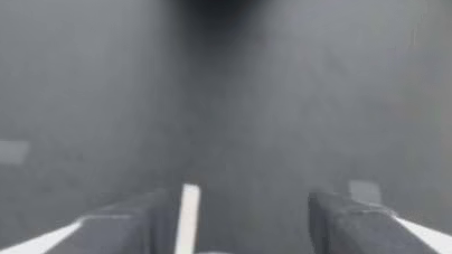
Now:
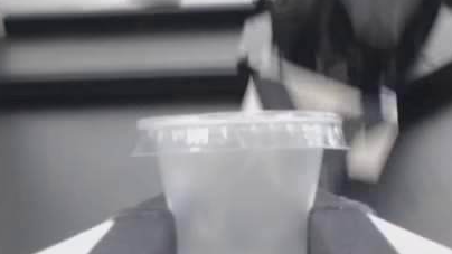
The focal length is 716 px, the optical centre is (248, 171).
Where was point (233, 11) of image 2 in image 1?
out of view
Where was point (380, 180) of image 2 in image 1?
[237, 23]
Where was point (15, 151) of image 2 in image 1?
out of view
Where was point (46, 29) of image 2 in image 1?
out of view
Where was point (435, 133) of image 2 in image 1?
out of view
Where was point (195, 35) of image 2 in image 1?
out of view
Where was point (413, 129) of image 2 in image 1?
out of view
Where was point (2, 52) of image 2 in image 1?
out of view
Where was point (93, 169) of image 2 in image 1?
out of view
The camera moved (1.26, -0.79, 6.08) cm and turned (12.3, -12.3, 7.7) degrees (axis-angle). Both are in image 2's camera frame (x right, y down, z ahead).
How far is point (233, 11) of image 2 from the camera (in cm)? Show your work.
In image 1: out of view, so can't triangulate
Depth by eye ≈ 77.3 cm
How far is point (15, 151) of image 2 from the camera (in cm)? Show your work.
In image 1: out of view, so can't triangulate
Depth by eye ≈ 57.6 cm
